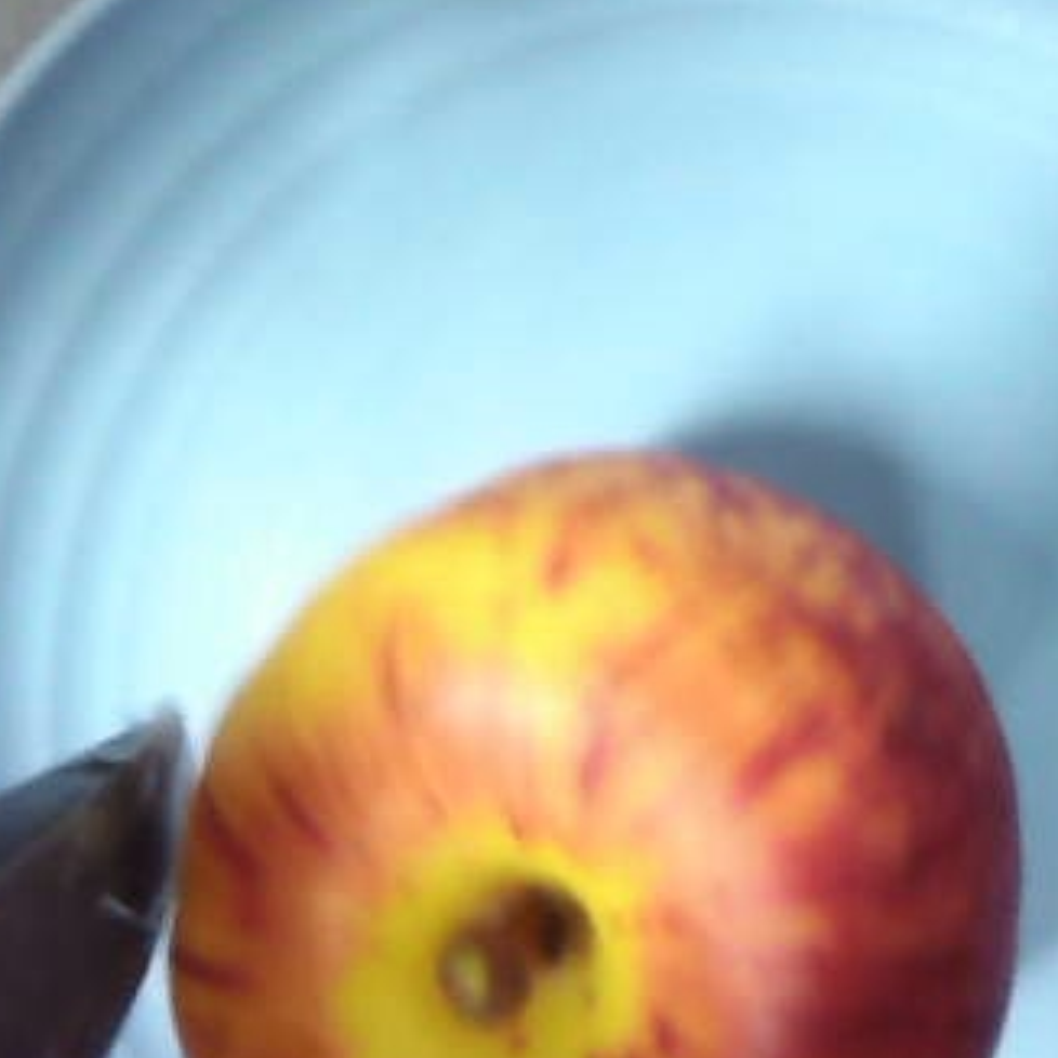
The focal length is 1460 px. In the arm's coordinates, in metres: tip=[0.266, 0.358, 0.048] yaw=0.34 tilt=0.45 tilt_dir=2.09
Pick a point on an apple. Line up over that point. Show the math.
Apple: pixel (605, 832)
Going straight down, the gripper lands at: (706, 755)
Error right in the image ≈ -0.004 m
Error up in the image ≈ -0.002 m
Image right, in the arm's axes = (cos(yaw), sin(yaw)) = (cos(0.34), sin(0.34)) = (0.943, 0.333)
Image up, in the arm's axes = (-sin(yaw), cos(yaw)) = (-0.333, 0.943)
Move = error right × image right + error up × image up = -0.004 × (0.943, 0.333) + (-0.002) × (-0.333, 0.943) = (-0.003, -0.003) m
Goal = tip + move = (0.266, 0.358) + (-0.003, -0.003) = (0.263, 0.355) m
Distance to move = √((-0.003)² + (-0.003)²) = 0.004 m
Lined up already (within 0.02 m)? 0.004 < 0.02, so yes
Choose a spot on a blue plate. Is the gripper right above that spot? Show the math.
Blue plate: pixel (900, 128)
Going straight down, the gripper lands at: (706, 755)
Error right in the image ≈ 0.019 m
Error up in the image ≈ 0.064 m
Image right, in the arm's axes = (cos(yaw), sin(yaw)) = (cos(0.34), sin(0.34)) = (0.943, 0.333)
Image up, in the arm's axes = (-sin(yaw), cos(yaw)) = (-0.333, 0.943)
Move = error right × image right + error up × image up = 0.019 × (0.943, 0.333) + 0.064 × (-0.333, 0.943) = (-0.003, 0.067) m
Goal = tip + move = (0.266, 0.358) + (-0.003, 0.067) = (0.263, 0.425) m
Distance to move = √((-0.003)² + 0.067²) = 0.067 m
Lined up (within 0.02 m)? 0.067 ≥ 0.02, so no
